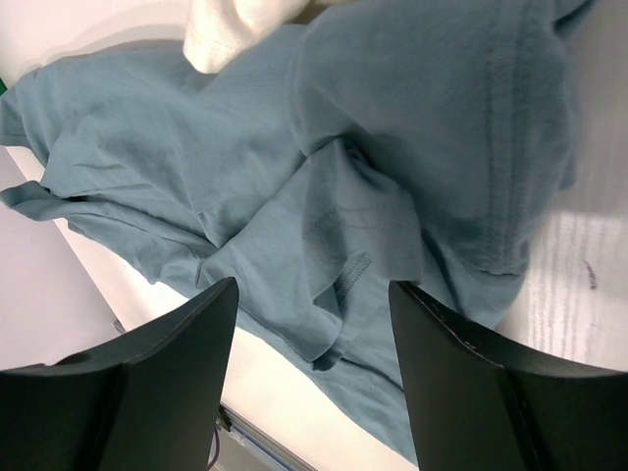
The spot at pixel x=351, y=198 — depth in centimetres? Round it. -> 15cm
Please report the distance between the lens and the spot at pixel x=245, y=235. [centimetres] Round it. -> 23cm
Relative to the camera, is the spot at pixel x=104, y=333 farther off than the spot at pixel x=523, y=123? -> yes
Is the spot at pixel x=39, y=290 nearer the camera than the spot at pixel x=171, y=232, or is it the reverse? -> the spot at pixel x=171, y=232
How far is the spot at pixel x=523, y=123 away from the spot at pixel x=39, y=290 in centimetres? Round it. -> 92cm
How far does the camera sit from the spot at pixel x=213, y=238 in centimetres? Round it. -> 27cm
